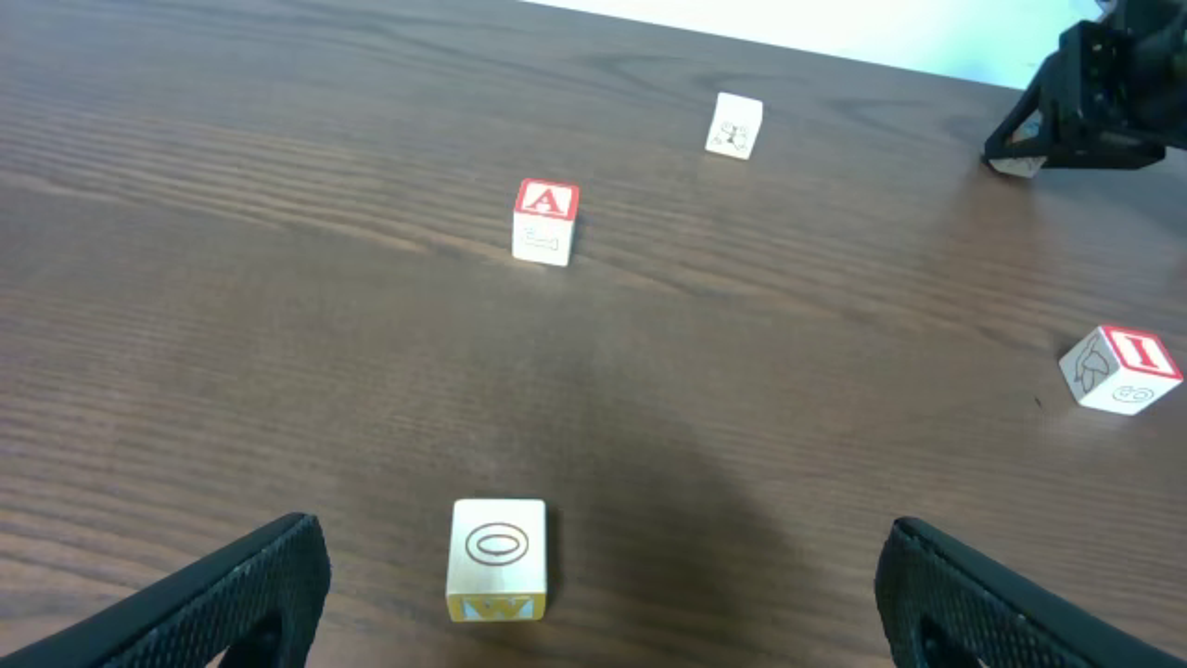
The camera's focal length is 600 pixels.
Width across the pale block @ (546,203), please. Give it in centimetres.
2.9
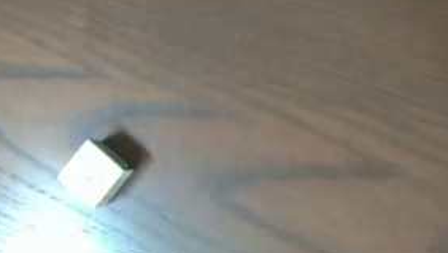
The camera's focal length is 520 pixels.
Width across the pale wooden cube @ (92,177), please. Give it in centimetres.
3.3
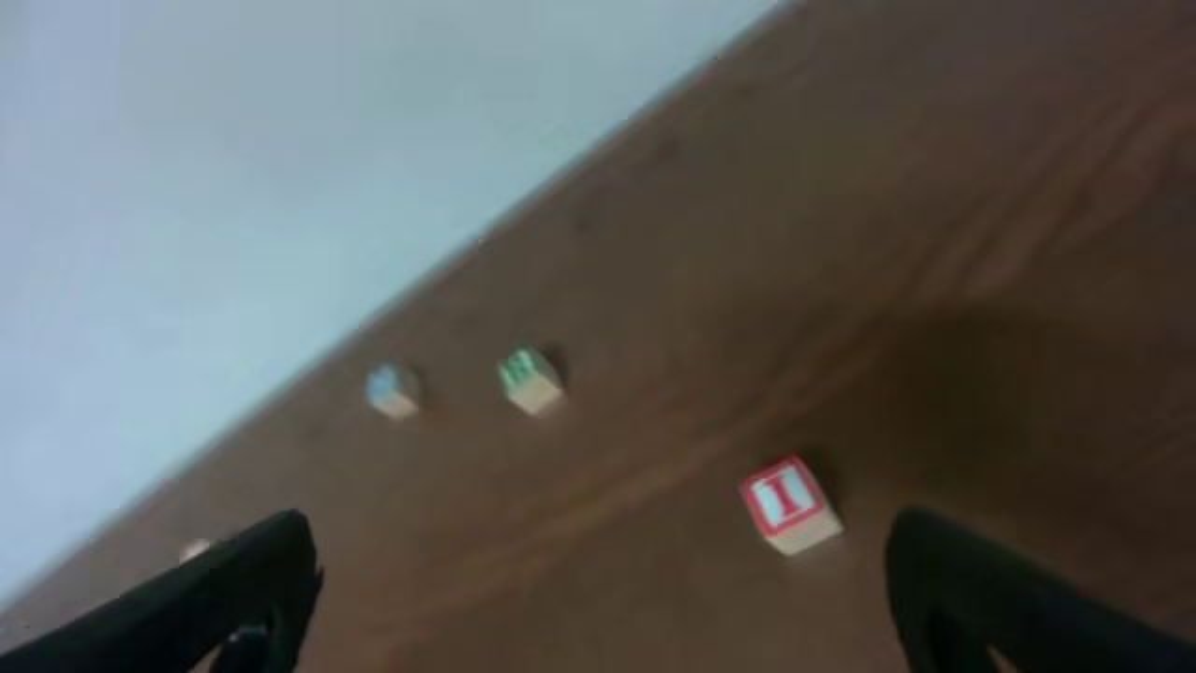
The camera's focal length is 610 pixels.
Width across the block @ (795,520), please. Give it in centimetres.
3.3
